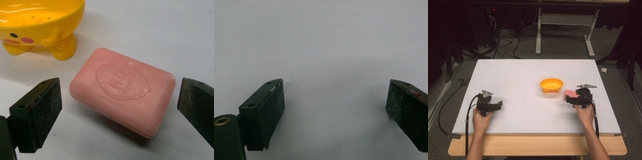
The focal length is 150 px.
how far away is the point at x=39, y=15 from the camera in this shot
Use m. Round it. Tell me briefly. Looks like 0.17 m.
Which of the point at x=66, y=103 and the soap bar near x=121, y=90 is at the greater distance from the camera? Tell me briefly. The farther one is the point at x=66, y=103.
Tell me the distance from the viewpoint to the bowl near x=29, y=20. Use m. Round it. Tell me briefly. I'd say 0.16 m.
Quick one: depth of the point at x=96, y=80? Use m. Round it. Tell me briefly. The depth is 0.12 m.
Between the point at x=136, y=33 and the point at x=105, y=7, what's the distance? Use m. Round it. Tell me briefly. About 0.06 m.
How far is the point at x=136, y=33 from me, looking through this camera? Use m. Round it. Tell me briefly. The depth is 0.17 m.
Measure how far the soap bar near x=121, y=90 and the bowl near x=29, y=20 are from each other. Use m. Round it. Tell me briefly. Straight line: 0.13 m.
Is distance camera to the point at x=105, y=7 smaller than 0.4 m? Yes
